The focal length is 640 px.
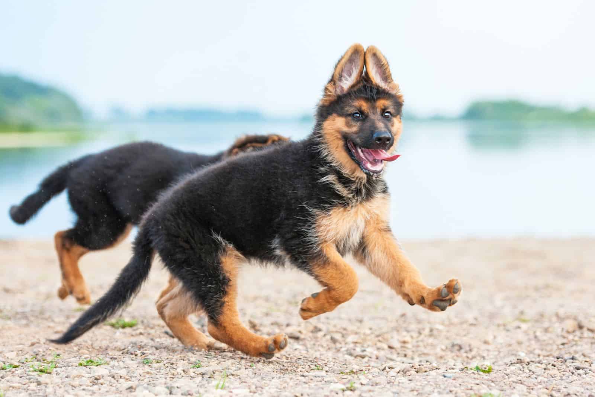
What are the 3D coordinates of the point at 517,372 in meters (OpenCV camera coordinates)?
(1.78, 1.41, 5.18)

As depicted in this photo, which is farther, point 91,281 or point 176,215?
point 91,281

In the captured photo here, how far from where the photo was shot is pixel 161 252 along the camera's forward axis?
5.46 m

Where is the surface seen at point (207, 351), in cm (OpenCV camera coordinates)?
(-81, 137, 576)

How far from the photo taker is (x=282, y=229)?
525 centimetres

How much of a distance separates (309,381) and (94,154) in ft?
15.5

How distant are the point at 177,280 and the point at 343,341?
1987 mm

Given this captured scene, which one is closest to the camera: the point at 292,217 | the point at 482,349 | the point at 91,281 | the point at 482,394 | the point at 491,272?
the point at 482,394

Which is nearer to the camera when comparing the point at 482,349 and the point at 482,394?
the point at 482,394

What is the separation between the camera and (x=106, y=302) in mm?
5574

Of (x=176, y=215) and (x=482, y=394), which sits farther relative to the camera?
(x=176, y=215)

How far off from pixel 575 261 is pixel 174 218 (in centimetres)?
1087

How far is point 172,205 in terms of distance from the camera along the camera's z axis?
5527mm

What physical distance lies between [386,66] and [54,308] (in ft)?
17.5

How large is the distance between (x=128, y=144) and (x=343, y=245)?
364 centimetres

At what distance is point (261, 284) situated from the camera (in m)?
10.9

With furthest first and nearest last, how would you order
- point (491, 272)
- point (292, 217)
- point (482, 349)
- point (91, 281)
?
point (491, 272), point (91, 281), point (482, 349), point (292, 217)

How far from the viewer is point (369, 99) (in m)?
5.36

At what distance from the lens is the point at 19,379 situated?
4672 mm

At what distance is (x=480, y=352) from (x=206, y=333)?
2840 mm

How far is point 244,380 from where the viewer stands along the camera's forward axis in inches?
181

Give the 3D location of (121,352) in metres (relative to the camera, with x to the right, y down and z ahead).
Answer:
(-1.57, 1.37, 5.70)

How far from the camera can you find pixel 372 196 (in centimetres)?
548
